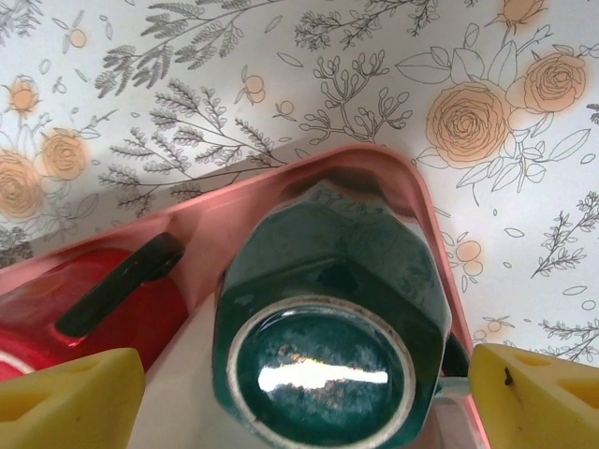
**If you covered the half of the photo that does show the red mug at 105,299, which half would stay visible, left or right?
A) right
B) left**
A) right

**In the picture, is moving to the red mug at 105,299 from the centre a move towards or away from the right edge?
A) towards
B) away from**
B) away from

